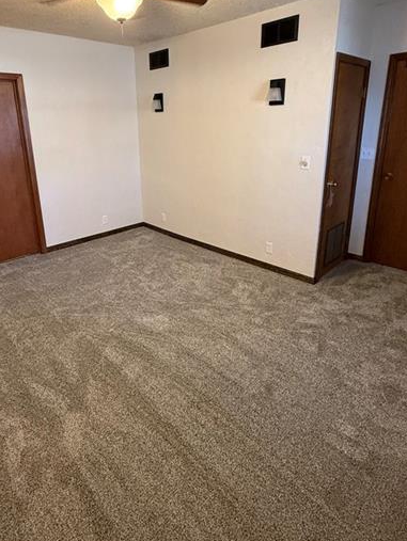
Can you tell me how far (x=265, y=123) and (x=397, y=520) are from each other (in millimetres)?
2866

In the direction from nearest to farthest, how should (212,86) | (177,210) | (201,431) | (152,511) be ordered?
(152,511), (201,431), (212,86), (177,210)

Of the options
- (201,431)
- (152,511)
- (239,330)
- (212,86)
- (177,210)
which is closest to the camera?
(152,511)

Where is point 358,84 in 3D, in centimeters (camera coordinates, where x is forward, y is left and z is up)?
(301, -147, 180)

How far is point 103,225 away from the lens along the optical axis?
443 centimetres

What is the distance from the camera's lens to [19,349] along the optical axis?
238cm

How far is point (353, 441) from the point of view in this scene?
1908mm

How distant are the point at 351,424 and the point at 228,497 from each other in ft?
2.62

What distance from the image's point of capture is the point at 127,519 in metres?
1.52

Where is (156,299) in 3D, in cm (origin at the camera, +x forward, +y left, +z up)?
(303, 45, -23)

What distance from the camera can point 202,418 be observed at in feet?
6.46

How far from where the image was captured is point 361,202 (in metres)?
3.64

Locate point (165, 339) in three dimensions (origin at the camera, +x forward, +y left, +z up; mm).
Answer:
(2540, 306, -485)

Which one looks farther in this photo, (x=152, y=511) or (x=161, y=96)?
(x=161, y=96)

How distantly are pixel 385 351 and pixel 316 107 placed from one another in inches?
77.9

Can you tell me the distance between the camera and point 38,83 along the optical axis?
3.20m

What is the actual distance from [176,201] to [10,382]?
2869 millimetres

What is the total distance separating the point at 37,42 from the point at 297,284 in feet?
12.4

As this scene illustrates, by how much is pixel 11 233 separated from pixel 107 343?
215 cm

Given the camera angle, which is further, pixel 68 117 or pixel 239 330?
pixel 68 117

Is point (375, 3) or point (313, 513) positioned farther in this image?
point (375, 3)

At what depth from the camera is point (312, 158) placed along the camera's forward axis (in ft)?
9.62

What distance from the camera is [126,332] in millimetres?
2600
